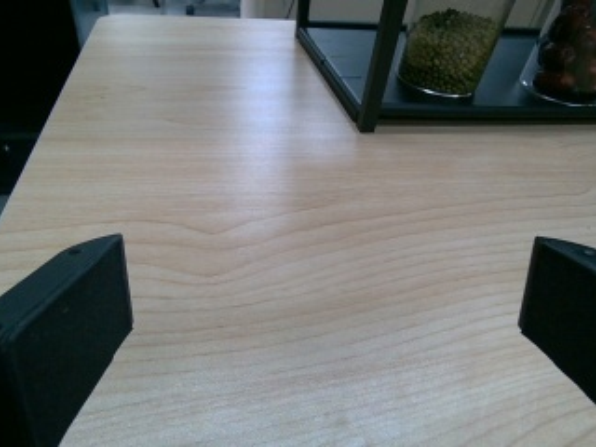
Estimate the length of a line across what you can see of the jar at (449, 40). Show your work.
True size ≈ 6.1 cm
Edge pixels: (408, 31), (491, 51)
Size in pixels = √((491 - 408)² + (51 - 31)²) = 85 px
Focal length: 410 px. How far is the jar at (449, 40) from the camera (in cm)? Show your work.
Depth = focal length · true size / size in pixels = 410 · 6.1 / 85 = 29.4 cm
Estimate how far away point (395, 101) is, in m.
0.287
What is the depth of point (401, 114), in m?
0.272
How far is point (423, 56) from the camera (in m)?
0.293
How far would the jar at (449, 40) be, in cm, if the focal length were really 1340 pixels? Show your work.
Depth = focal length · true size / size in pixels = 1340 · 6.1 / 85 = 96.2 cm
